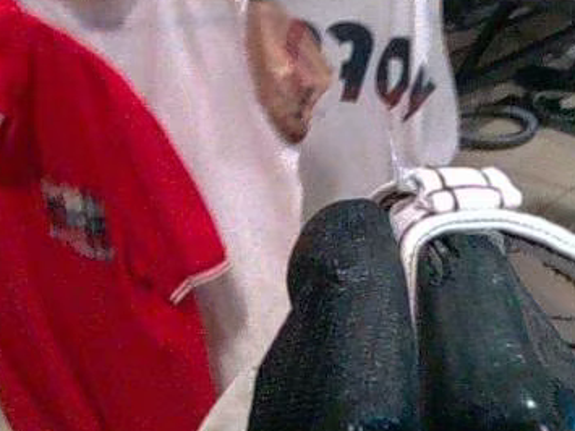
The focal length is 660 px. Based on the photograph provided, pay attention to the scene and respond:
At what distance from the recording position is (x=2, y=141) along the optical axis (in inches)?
24.28

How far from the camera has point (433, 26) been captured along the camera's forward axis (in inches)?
28.77

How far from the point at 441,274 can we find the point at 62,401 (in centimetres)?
85.6

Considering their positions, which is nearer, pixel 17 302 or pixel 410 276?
pixel 410 276

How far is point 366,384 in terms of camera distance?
0.198 feet

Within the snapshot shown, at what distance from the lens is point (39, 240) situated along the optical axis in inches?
27.99

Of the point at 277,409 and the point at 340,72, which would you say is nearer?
the point at 277,409

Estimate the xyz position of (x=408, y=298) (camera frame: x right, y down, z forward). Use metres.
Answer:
(0.014, 0.009, 0.074)

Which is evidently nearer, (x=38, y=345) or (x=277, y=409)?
(x=277, y=409)

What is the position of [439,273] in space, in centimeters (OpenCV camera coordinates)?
(1.9, 0.7, 7.8)

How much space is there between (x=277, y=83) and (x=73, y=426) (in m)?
0.536

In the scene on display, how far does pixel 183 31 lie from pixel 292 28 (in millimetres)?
108

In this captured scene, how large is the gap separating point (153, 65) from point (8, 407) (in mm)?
505

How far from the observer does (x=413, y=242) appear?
8.4cm

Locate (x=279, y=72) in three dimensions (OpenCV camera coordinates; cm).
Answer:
(-0.6, -14.0, 64.0)

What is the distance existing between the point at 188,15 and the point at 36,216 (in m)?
0.257

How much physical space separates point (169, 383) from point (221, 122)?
0.306 meters

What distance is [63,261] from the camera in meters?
0.719

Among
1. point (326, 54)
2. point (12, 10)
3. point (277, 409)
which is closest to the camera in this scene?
point (277, 409)

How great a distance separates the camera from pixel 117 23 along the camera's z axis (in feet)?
2.138

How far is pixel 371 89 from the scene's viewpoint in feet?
2.570

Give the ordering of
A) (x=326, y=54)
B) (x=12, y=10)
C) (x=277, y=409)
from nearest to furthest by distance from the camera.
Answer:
(x=277, y=409)
(x=12, y=10)
(x=326, y=54)

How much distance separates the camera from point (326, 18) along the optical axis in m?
0.742
